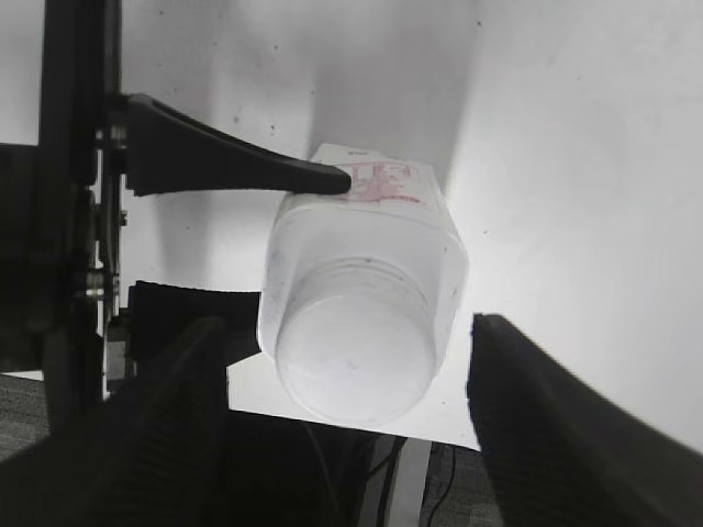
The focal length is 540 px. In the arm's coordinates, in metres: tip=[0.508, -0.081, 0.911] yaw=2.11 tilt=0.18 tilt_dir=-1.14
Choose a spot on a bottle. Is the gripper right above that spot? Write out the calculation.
Bottle: at (367, 262)
Going straight down, the gripper lands at: (355, 333)
Gap right in the image ≈ 0.000 m
Gap up in the image ≈ 0.010 m
Image right, in the arm's axes = (cos(yaw), sin(yaw)) = (cos(2.11), sin(2.11)) = (-0.513, 0.858)
Image up, in the arm's axes = (-sin(yaw), cos(yaw)) = (-0.858, -0.513)
Move = gap right × image right + gap up × image up = 0.000 × (-0.513, 0.858) + 0.010 × (-0.858, -0.513) = (-0.009, -0.005) m
Goal = tip + move = (0.508, -0.081) + (-0.009, -0.005) = (0.499, -0.086) m
Distance to move = √((-0.009)² + (-0.005)²) = 0.010 m
Lined up (within 0.02 m)? 0.010 < 0.02, so yes
